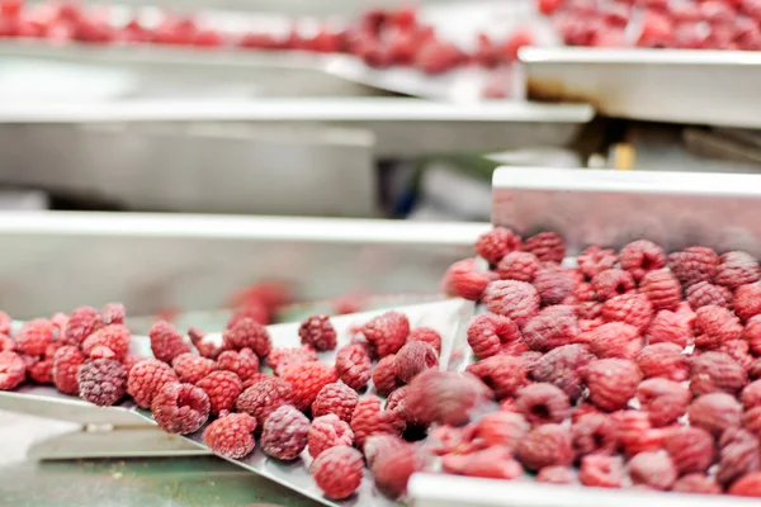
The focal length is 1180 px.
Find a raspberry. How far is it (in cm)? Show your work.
Location: (552, 328)
Edge pixels: (524, 341), (576, 318)
Size in pixels = √((576 − 524)² + (341 − 318)²) = 57 px
Real size ≈ 2.0 cm
Depth = focal length × real size ÷ size in pixels = 1180 × 2.0 ÷ 57 = 41.4 cm
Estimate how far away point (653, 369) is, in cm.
39.6
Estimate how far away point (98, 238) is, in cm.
54.9
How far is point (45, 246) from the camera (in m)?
0.550
